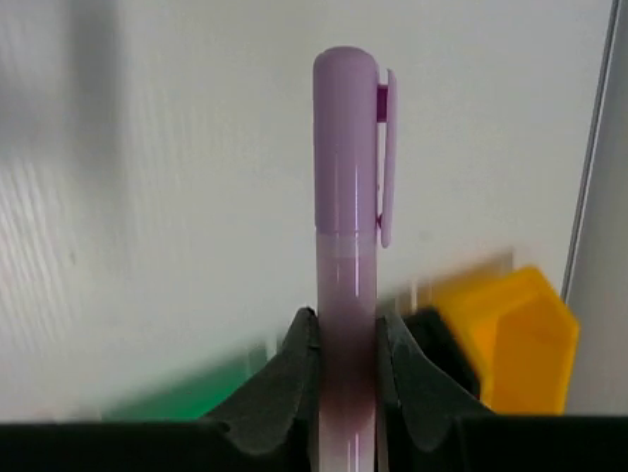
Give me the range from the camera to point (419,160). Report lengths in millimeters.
394 mm

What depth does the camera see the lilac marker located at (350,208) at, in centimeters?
12.0 cm

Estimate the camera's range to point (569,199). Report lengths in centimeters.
52.5 cm

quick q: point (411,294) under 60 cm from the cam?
yes

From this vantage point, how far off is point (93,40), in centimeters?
25.8 cm

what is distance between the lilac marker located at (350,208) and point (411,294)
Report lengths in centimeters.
32.6 cm

